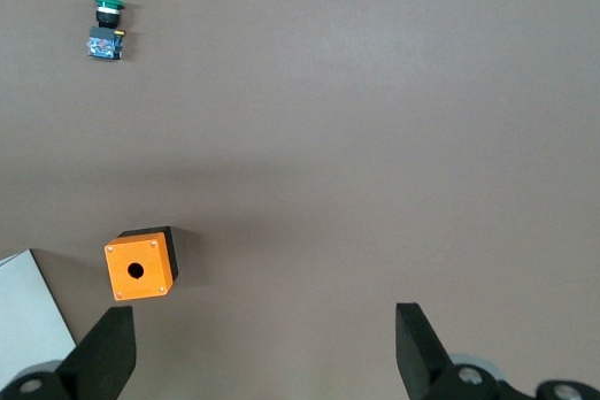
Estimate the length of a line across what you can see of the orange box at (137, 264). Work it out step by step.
Real size ~ 8.8 cm
Edges: (108, 270), (174, 257)
Size in the image = sqrt((174 - 108)**2 + (270 - 257)**2) = 67 px
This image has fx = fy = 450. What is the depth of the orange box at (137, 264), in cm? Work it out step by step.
Distance from the camera = focal length * real size / size in the image = 450 * 8.8 / 67 = 59.1 cm
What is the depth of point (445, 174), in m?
0.634
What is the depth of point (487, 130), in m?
0.626
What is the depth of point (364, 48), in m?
0.611
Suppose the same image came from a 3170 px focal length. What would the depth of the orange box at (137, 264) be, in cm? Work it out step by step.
Distance from the camera = focal length * real size / size in the image = 3170 * 8.8 / 67 = 416.4 cm
